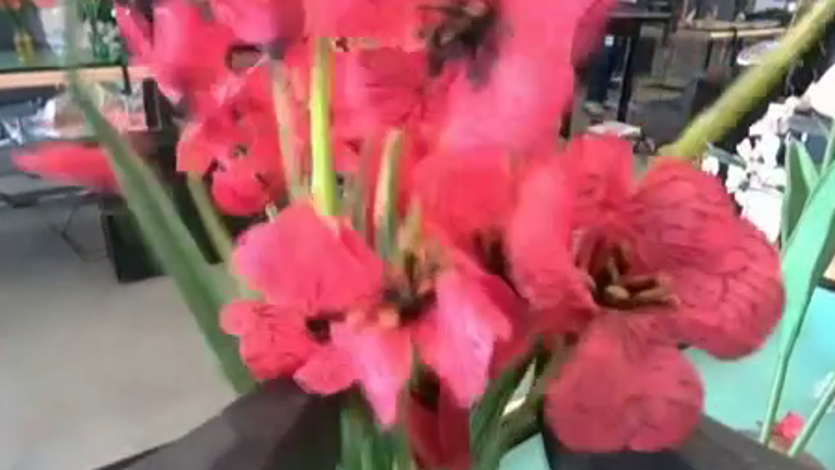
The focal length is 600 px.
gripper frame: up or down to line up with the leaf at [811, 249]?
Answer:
It's down in the gripper's frame.
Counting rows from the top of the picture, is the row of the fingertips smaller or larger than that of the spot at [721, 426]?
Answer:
The row number is smaller for the fingertips.
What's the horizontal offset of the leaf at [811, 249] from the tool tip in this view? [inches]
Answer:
Just about 7.4in to the right.
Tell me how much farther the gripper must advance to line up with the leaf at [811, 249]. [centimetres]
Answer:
About 16.7cm.
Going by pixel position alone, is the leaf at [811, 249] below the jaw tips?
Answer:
No.
